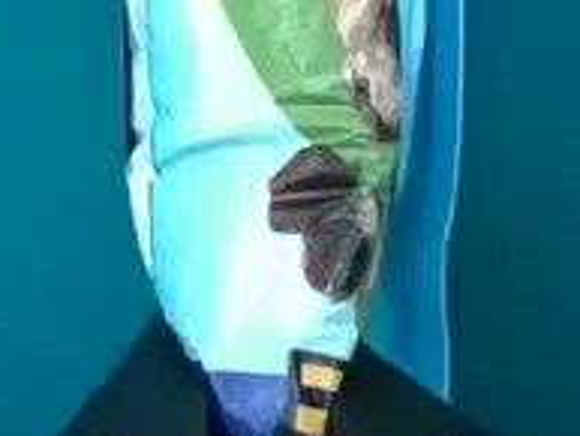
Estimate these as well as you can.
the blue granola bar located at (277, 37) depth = 0.082 metres
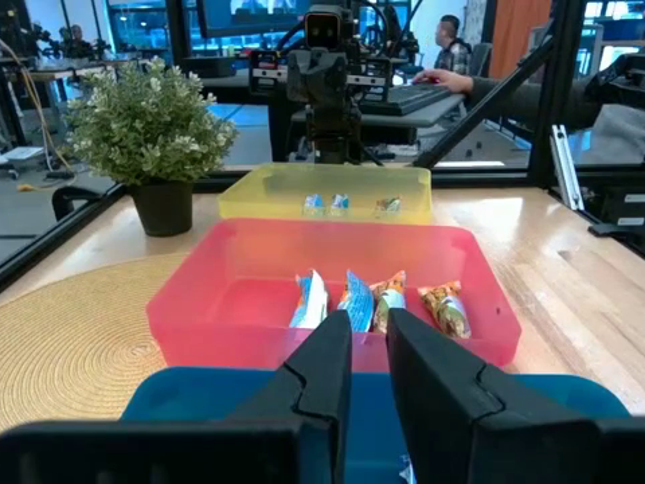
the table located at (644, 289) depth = 0.437 metres
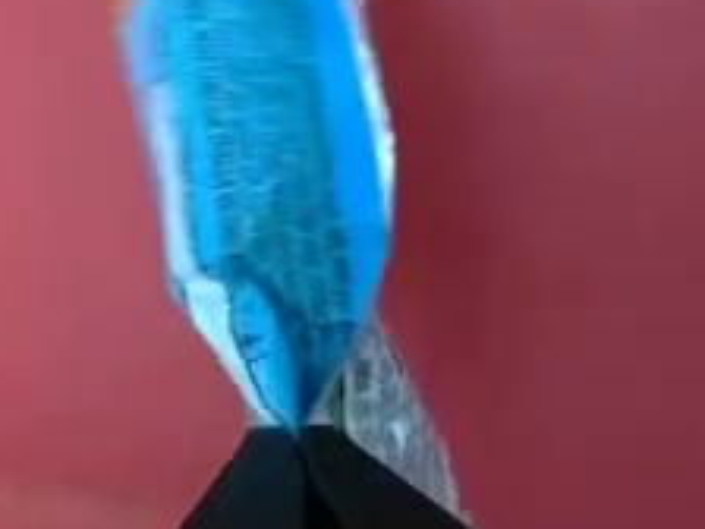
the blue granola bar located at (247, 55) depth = 0.113 metres
